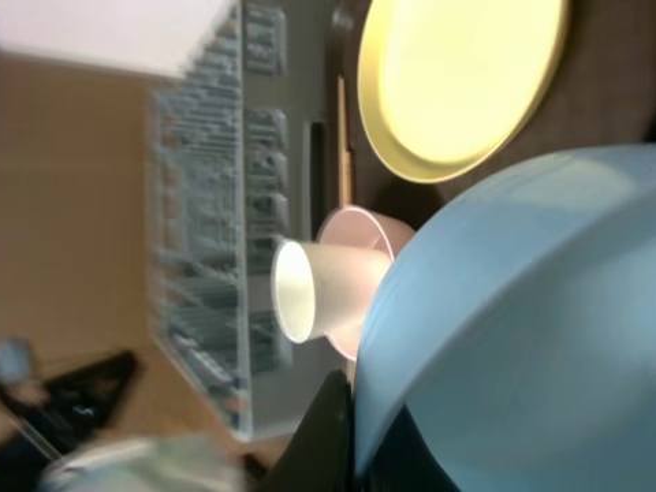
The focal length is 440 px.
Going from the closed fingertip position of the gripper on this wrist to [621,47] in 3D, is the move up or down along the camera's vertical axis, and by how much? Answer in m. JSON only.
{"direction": "up", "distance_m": 0.132}

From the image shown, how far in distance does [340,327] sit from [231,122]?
41.7cm

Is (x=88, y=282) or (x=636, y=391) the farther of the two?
(x=88, y=282)

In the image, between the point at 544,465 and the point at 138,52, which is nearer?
the point at 544,465

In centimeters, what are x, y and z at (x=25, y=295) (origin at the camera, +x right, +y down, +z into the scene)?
(-59.4, 9.8, 89.9)

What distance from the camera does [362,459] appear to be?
6.2cm

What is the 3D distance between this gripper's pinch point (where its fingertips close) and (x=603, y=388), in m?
0.087

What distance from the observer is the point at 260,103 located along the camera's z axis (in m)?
0.412

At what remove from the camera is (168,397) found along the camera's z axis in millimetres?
1009

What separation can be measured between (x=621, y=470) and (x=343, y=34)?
15.99 inches

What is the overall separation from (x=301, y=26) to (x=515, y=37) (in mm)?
236

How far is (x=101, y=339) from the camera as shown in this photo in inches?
38.02

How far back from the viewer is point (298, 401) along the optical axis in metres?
0.442

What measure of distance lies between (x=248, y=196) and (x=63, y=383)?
23.0cm

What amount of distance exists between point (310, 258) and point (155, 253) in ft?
1.966

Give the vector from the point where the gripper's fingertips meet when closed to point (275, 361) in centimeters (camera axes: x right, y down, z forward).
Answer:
(-5.5, 7.7, 33.6)

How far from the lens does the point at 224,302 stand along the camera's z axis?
740 millimetres

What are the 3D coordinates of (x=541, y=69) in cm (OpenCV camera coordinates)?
(11.6, -9.6, 23.3)

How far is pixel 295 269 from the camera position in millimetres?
342

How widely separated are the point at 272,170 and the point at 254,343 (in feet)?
0.538

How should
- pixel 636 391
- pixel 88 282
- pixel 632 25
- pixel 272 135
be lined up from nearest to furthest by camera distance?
pixel 636 391 < pixel 632 25 < pixel 272 135 < pixel 88 282

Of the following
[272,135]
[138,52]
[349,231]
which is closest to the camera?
[349,231]

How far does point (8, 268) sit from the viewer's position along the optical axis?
88.4cm

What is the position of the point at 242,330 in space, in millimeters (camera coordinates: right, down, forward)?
(-79, 79, 421)

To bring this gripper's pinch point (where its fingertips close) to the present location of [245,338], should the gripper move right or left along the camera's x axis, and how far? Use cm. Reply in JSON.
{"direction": "left", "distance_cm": 8.2}

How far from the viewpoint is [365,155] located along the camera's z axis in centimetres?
39.9
